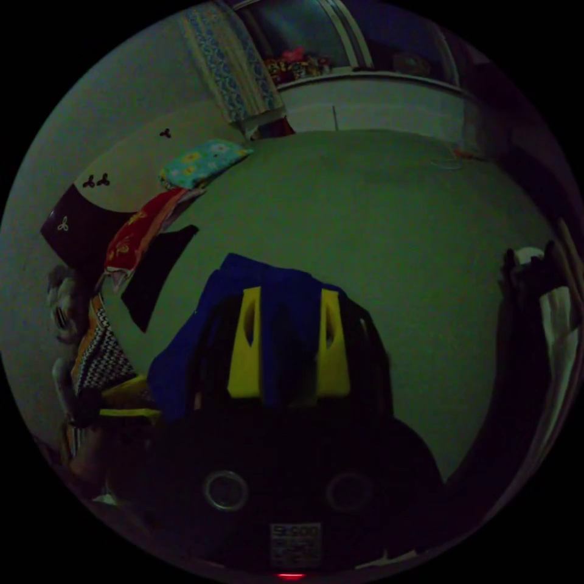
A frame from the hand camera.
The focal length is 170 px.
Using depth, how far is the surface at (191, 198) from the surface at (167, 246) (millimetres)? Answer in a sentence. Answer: The Euclidean distance from the surface at (191, 198) to the surface at (167, 246) measures 432 millimetres.
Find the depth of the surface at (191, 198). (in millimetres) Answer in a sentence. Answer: The camera's distance to the surface at (191, 198) comes out to 721 millimetres.
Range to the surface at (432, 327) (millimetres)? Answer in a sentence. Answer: The image puts the surface at (432, 327) at a depth of 182 millimetres.
